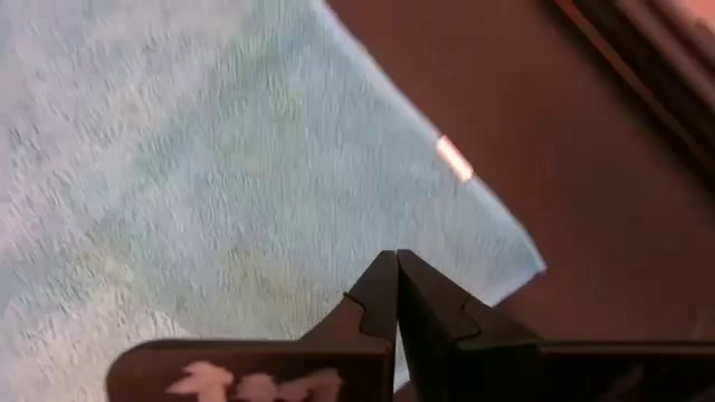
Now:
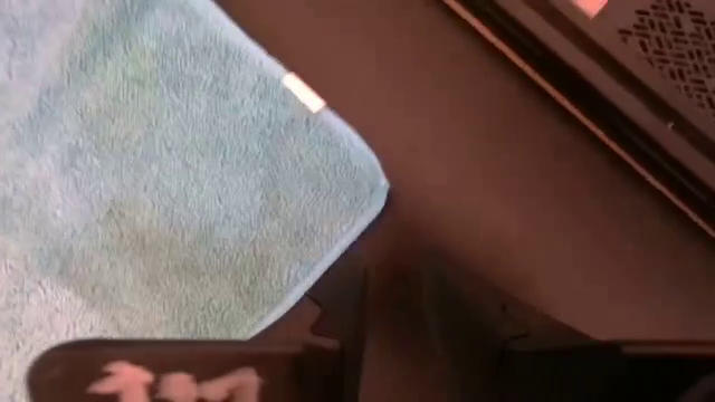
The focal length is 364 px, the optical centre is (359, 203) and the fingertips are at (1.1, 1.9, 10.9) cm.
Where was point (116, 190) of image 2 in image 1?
[244, 229]
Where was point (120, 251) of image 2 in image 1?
[241, 293]
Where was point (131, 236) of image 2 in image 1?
[255, 278]
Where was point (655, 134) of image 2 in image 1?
out of view
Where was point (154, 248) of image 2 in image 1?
[279, 293]
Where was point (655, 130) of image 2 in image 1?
out of view
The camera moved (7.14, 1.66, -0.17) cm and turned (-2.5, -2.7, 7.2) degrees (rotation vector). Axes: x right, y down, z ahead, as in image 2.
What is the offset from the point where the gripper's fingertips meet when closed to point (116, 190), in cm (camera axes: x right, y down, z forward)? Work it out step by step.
In image 1: (244, 229)
Lens distortion: small
Corrected for the turn = (244, 229) rotated by (2.5, 2.7, -7.2) degrees = (266, 226)
Shift in x = 266 - 116 = 150 px
Pixels from centre = 266 - 359 = -93 px
Depth = (focal length × move right - pixels from centre × move ahead) / shift = (364 × 7.14 - (-93) × (-0.17)) / 150 = (2598.96 - 15.81) / 150 = 2583.15 / 150 = 17.2 cm
Right of the camera = (x - centre x) × depth / focal length = (116 - 359) × 17.2 / 364 = -11.5 cm
Down from the camera = (y - centre y) × depth / focal length = (190 - 203) × 17.2 / 364 = -0.6 cm
Offset = (right, down, depth) - fingertips = (-11.5, -0.6, 17.2) - (1.1, 1.9, 10.9) = (-12.6, -2.5, 6.3) cm
Would the fingertips close on that exact spot? no
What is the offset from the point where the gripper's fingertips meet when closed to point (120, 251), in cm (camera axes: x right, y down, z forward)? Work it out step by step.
In image 1: (241, 293)
Lens distortion: small
Corrected for the turn = (241, 293) rotated by (2.5, 2.7, -7.2) degrees = (272, 288)
Shift in x = 272 - 120 = 152 px
Pixels from centre = 272 - 359 = -87 px
Depth = (focal length × move right - pixels from centre × move ahead) / shift = (364 × 7.14 - (-87) × (-0.17)) / 152 = (2598.96 - 14.79) / 152 = 2584.17 / 152 = 17.0 cm
Right of the camera = (x - centre x) × depth / focal length = (120 - 359) × 17.0 / 364 = -11.2 cm
Down from the camera = (y - centre y) × depth / focal length = (251 - 203) × 17.0 / 364 = 2.2 cm
Offset = (right, down, depth) - fingertips = (-11.2, 2.2, 17.0) - (1.1, 1.9, 10.9) = (-12.3, 0.3, 6.1) cm
Would the fingertips close on that exact spot? no
